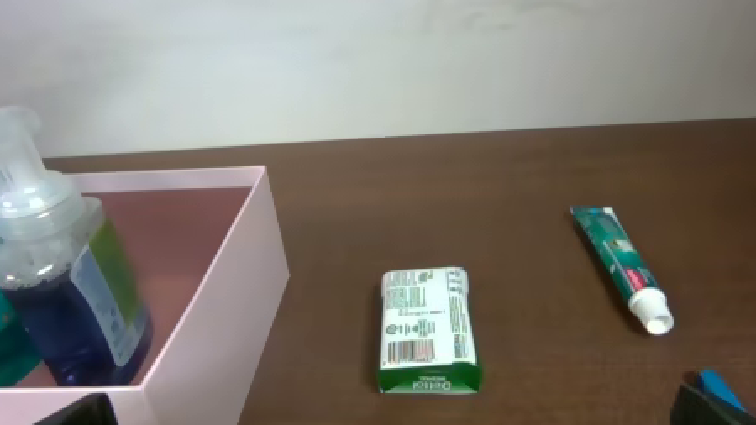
Say the teal toothpaste tube is blown leftward. Does it drift toward the edge or the middle of the image?
the middle

If the bottle @ [61, 267] got shoved away from the teal toothpaste tube, would it move to the right from the camera's view?
no

Moving a pointer leftward across the image, is the green soap packet @ [427, 365] reached after the bottle @ [61, 267]?
no

